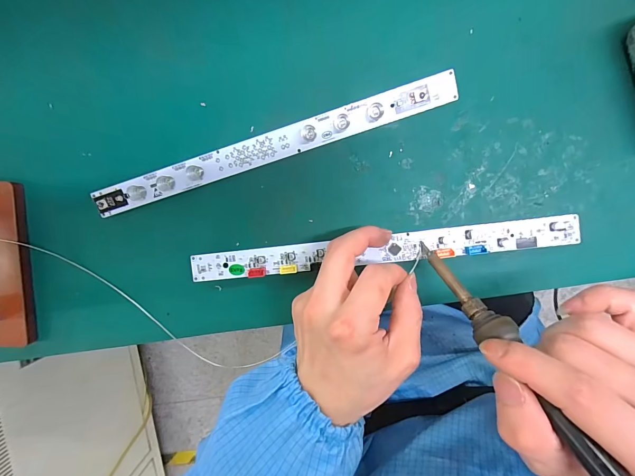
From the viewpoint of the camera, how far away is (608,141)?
0.229 m

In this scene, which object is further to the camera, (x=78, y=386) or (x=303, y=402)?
(x=78, y=386)

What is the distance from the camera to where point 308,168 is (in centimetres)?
24.3

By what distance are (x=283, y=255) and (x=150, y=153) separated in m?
0.498

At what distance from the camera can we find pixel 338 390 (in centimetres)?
19.2

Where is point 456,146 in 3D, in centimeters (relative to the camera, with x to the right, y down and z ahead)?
(10.5, -6.9, 23.7)

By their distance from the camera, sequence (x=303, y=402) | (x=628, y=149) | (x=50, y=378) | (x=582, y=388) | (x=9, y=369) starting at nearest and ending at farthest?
1. (x=582, y=388)
2. (x=303, y=402)
3. (x=628, y=149)
4. (x=9, y=369)
5. (x=50, y=378)

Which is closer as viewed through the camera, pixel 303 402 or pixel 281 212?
pixel 303 402

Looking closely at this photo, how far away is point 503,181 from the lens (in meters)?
0.239

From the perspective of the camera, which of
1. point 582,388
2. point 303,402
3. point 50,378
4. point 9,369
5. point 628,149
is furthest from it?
point 50,378

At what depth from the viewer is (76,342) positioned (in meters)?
0.278

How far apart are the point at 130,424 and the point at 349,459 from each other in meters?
0.925

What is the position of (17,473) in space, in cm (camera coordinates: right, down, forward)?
(-58.0, 45.7, 61.0)

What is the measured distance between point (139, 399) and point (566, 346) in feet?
3.590

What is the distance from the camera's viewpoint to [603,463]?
0.448 feet

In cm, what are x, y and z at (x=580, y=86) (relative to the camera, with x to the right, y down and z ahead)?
(19.1, -11.0, 22.9)

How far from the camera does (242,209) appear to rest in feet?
0.847

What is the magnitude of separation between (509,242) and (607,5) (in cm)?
17.8

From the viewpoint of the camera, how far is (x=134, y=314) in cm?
26.3

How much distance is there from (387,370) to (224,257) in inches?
5.71

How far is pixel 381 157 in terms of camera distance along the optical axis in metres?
0.243

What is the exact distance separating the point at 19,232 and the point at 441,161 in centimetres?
34.7
